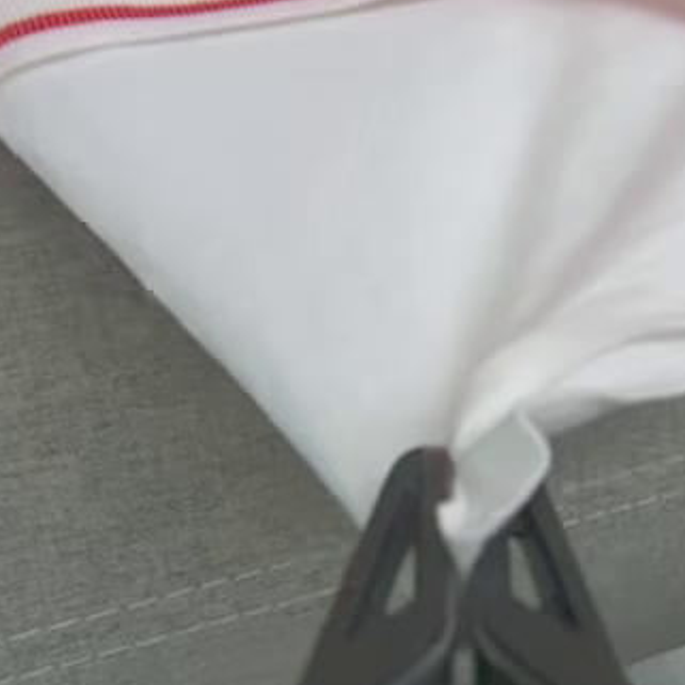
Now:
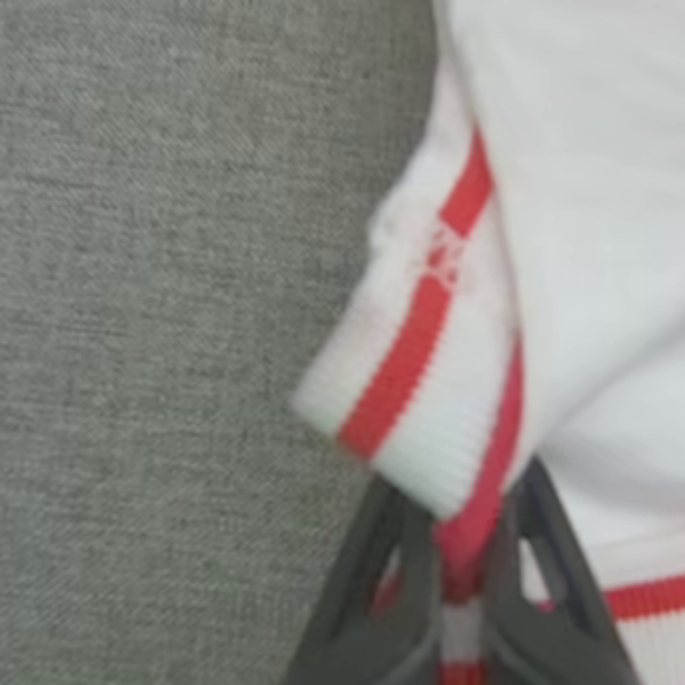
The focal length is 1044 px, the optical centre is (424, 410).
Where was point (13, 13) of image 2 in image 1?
out of view
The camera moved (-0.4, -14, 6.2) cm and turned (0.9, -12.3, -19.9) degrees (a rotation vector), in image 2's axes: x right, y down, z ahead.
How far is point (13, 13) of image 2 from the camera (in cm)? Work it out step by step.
Same point in image 1: out of view, so can't triangulate
Depth ≈ 15.4 cm
